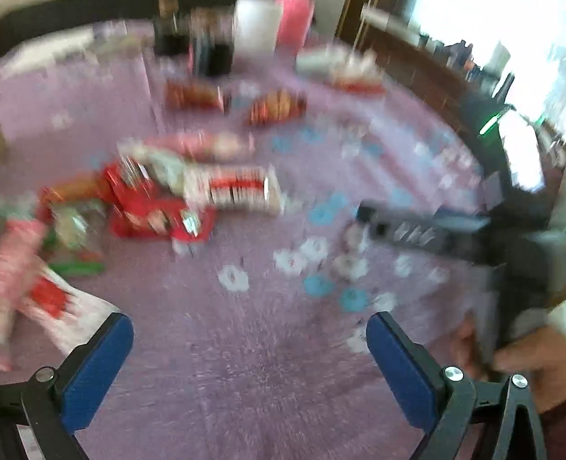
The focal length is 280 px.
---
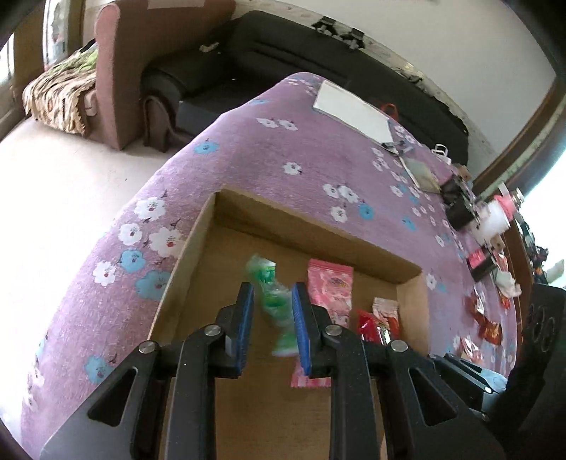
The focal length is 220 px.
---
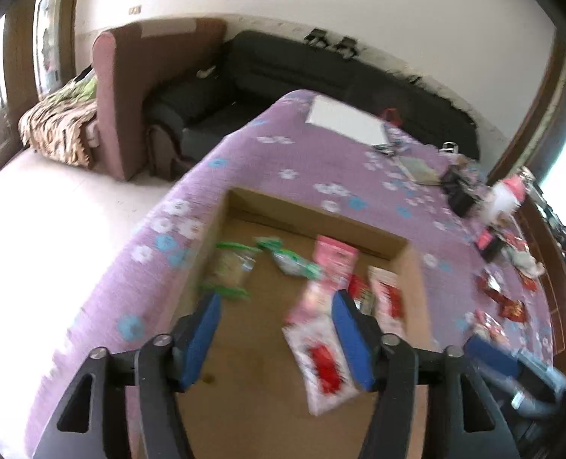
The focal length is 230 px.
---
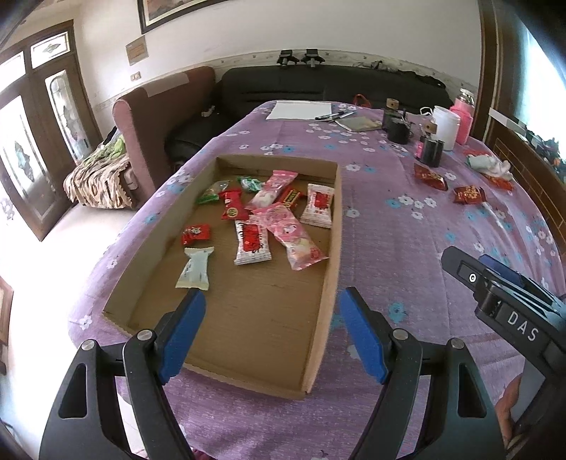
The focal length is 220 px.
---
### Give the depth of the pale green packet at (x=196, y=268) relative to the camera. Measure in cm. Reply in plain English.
I'd estimate 21.0 cm.

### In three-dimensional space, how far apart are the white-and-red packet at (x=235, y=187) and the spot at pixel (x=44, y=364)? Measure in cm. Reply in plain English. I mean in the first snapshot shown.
Roughly 18.0 cm in a straight line.

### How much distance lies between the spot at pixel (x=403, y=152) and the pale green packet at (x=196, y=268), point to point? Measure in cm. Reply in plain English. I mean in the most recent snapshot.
Looks like 45.0 cm.

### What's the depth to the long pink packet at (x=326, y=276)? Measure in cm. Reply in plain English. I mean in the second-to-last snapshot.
Around 19.2 cm.

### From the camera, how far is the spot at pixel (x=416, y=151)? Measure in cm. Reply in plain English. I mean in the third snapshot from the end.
It's 41.0 cm away.

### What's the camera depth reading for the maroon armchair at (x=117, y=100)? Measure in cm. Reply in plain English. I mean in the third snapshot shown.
73.7 cm or so.

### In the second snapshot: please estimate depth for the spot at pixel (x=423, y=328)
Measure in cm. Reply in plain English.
Around 14.7 cm.

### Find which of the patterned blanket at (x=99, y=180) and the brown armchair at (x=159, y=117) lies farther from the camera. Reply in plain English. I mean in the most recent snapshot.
Looks like the patterned blanket.

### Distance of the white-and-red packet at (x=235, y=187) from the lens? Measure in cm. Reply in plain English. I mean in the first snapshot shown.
20.5 cm.

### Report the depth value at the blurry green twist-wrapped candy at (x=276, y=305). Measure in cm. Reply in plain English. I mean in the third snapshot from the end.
That's 14.2 cm.

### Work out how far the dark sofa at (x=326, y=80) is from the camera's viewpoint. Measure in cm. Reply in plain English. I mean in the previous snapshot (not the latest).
Maybe 114.3 cm.

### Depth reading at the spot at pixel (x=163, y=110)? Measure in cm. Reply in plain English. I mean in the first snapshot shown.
26.0 cm.

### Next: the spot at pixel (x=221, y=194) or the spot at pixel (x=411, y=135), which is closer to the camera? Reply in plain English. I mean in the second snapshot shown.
the spot at pixel (x=221, y=194)

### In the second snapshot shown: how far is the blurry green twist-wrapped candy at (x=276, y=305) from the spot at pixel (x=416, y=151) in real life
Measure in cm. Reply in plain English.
~49.4 cm

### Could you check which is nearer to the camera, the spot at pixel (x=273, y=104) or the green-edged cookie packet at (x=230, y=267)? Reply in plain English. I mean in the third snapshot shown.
That's the green-edged cookie packet at (x=230, y=267).

